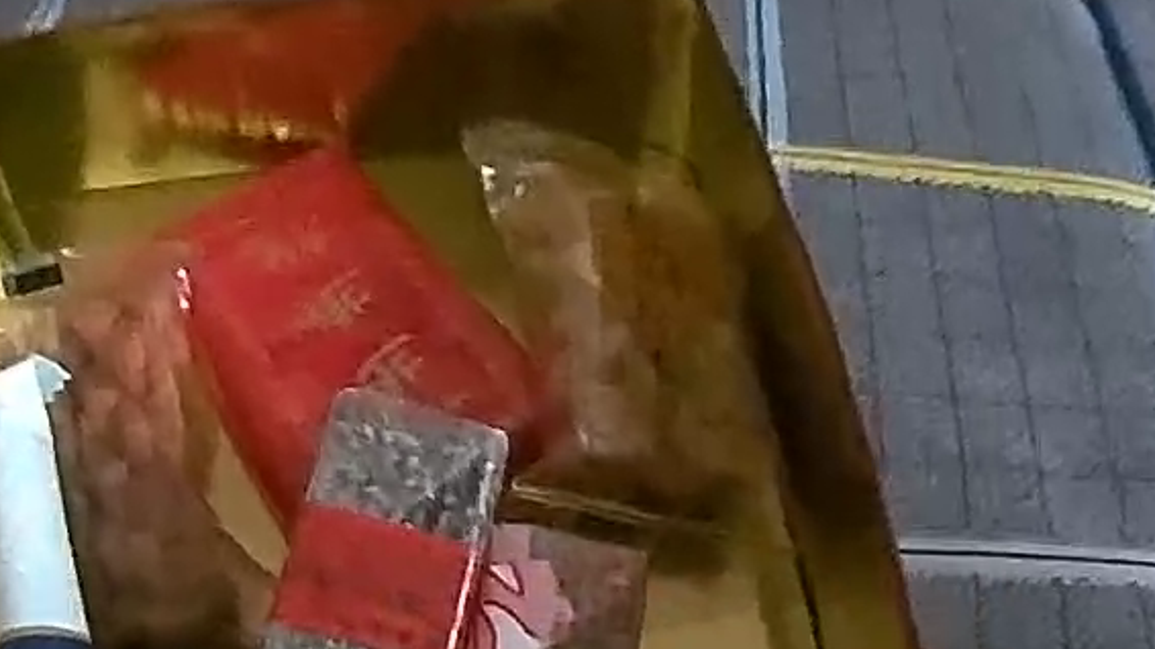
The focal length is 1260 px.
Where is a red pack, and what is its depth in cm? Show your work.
Position in the image: (315, 294)
Opposite edges: (221, 410), (454, 278)
Size in the image = √((454 − 221)² + (410 − 278)²) = 268 px
Physical size ≈ 5.2 cm
Distance = focal length × physical size ÷ size in the image = 1260 × 5.2 ÷ 268 = 24.4 cm
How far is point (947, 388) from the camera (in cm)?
24.9
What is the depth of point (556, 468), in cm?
20.0
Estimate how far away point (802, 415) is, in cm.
20.6
